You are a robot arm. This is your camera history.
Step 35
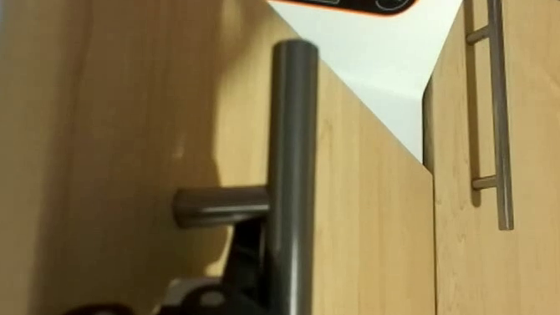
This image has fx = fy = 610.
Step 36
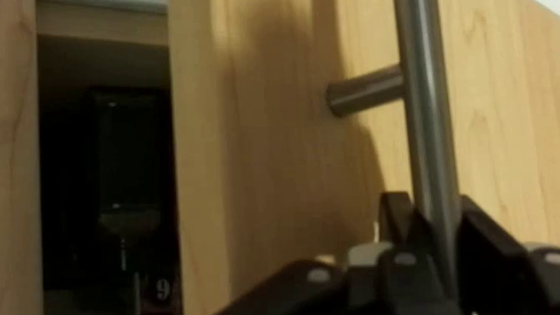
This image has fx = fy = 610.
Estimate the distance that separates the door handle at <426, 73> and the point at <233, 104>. about 52 mm
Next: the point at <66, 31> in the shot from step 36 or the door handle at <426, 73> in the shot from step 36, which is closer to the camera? the door handle at <426, 73> in the shot from step 36
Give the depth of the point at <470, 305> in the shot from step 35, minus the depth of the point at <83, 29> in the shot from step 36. 179 mm
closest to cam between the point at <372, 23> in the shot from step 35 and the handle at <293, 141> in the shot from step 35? the handle at <293, 141> in the shot from step 35
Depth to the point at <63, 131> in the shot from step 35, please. about 118 mm
